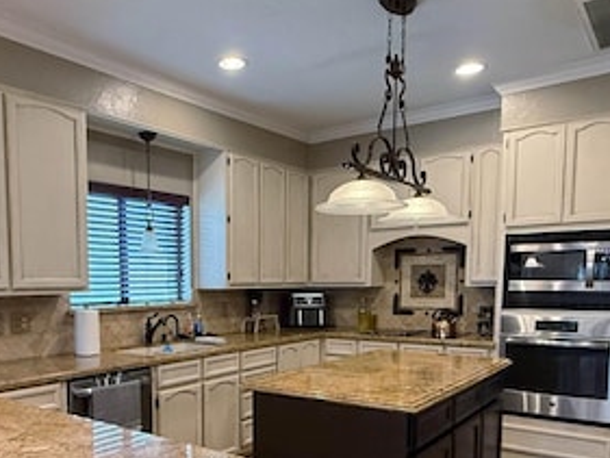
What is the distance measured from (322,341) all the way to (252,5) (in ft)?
9.66

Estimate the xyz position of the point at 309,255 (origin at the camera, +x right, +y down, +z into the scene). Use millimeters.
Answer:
(-5, 290, 5429)

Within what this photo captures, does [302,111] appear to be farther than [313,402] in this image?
Yes

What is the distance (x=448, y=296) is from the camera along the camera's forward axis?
507 cm

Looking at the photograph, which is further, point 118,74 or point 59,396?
point 118,74

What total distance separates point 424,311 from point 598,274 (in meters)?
1.50

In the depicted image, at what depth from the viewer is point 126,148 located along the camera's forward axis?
13.6ft

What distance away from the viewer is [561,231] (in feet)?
13.6

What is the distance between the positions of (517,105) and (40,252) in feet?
11.2

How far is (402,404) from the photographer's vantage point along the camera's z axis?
217 cm

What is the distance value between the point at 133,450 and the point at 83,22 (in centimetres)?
252

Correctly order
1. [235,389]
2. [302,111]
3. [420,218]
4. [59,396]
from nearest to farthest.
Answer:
[59,396]
[420,218]
[235,389]
[302,111]

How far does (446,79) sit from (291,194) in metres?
1.59

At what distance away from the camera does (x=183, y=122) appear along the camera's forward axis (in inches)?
164

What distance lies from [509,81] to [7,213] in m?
3.49

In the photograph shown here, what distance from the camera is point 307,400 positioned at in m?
2.34

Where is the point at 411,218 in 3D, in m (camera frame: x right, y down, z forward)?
(0.55, -0.02, 3.32)

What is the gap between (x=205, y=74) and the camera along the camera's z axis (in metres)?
3.94

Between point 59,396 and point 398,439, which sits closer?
point 398,439

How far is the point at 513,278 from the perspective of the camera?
421cm

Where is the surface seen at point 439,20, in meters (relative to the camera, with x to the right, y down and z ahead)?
(0.66, -1.06, 3.42)

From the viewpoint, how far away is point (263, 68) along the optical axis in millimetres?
3917

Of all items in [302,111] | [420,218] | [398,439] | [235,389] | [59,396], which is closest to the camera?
[398,439]
